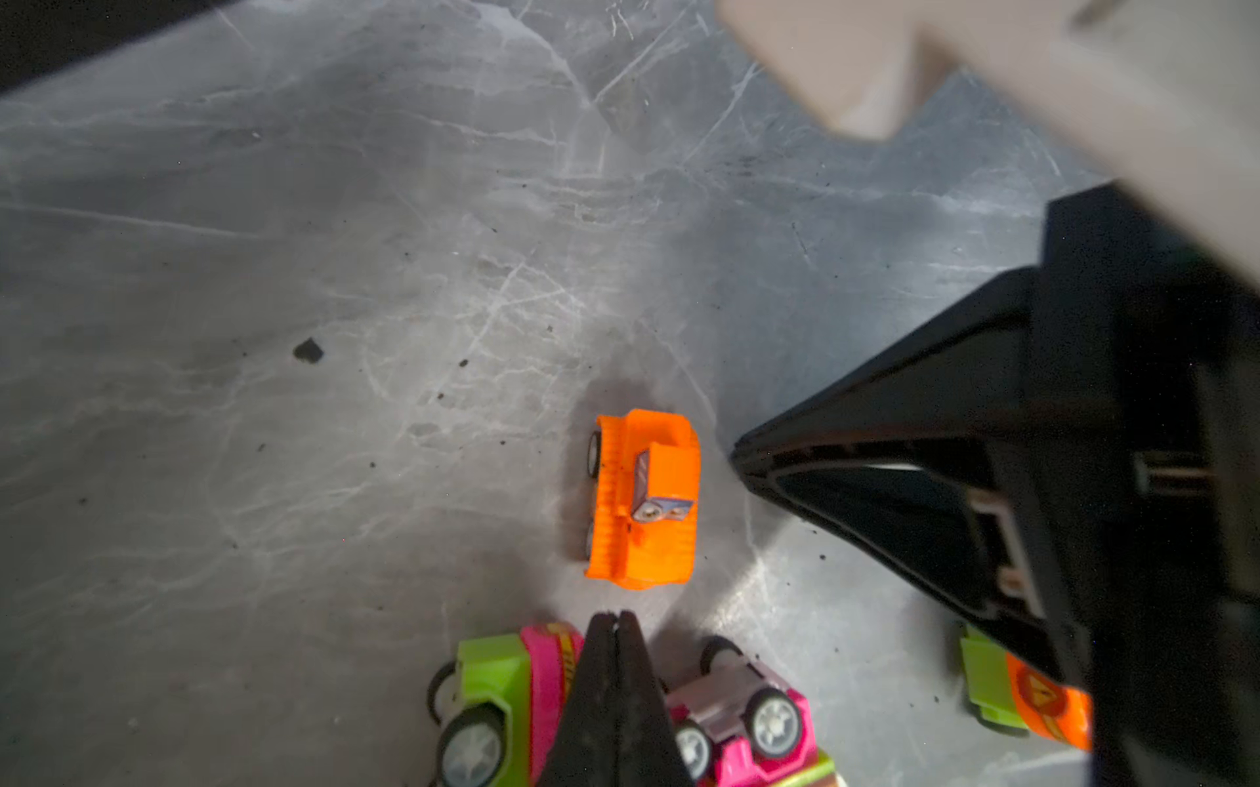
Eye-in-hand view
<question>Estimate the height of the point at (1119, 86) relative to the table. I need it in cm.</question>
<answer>11 centimetres</answer>
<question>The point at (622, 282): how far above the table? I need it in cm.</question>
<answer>0 centimetres</answer>
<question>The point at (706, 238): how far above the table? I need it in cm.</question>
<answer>0 centimetres</answer>
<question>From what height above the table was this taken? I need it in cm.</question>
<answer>13 centimetres</answer>
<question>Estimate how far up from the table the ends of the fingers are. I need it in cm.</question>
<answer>3 centimetres</answer>
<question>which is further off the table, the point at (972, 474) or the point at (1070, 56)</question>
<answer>the point at (1070, 56)</answer>
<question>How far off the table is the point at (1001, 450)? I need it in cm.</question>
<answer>8 centimetres</answer>
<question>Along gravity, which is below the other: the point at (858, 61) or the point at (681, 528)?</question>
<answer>the point at (681, 528)</answer>
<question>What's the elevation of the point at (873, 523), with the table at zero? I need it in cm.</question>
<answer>4 centimetres</answer>
